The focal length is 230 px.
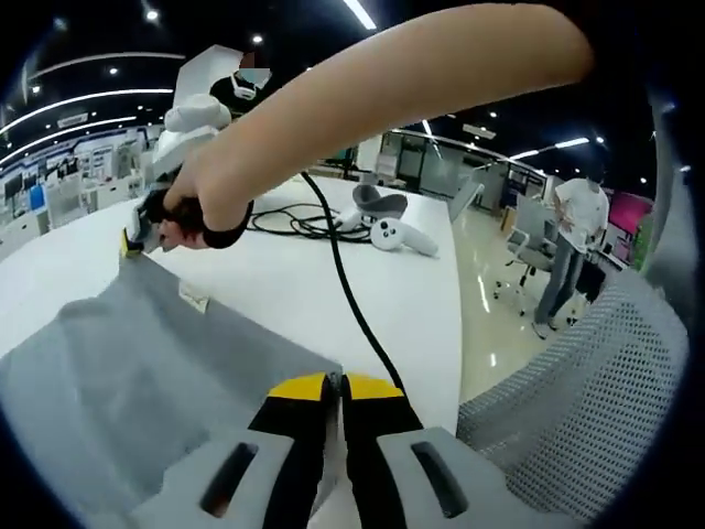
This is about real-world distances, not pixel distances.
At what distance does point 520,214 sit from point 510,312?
97.3cm

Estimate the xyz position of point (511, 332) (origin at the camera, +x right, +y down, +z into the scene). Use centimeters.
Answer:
(143.0, 56.3, 160.5)

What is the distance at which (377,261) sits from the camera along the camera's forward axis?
402 mm

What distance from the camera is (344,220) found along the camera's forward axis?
491 mm

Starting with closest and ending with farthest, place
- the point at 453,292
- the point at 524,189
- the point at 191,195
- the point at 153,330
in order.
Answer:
1. the point at 191,195
2. the point at 153,330
3. the point at 453,292
4. the point at 524,189

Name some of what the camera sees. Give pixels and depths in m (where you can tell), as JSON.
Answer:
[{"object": "mesh chair", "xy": [595, 387]}, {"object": "black cable", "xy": [347, 292]}, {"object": "white table", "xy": [331, 320], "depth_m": 0.249}, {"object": "grey towel", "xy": [143, 375]}, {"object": "person", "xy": [573, 231]}]

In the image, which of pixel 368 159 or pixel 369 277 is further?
pixel 368 159

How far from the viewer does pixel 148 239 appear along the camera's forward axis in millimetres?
156

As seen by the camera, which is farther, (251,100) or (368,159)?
(368,159)

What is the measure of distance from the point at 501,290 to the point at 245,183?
280.7cm

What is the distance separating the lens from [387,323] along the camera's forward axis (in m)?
0.256

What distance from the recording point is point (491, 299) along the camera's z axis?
2.050 metres

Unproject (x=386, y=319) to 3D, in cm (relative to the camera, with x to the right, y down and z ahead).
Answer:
(4.4, 5.9, 26.2)

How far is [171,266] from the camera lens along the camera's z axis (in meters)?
0.286

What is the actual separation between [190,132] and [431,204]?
1.261 meters

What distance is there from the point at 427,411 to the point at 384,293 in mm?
179

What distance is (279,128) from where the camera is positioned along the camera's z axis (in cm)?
8.5

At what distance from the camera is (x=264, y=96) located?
1332 millimetres
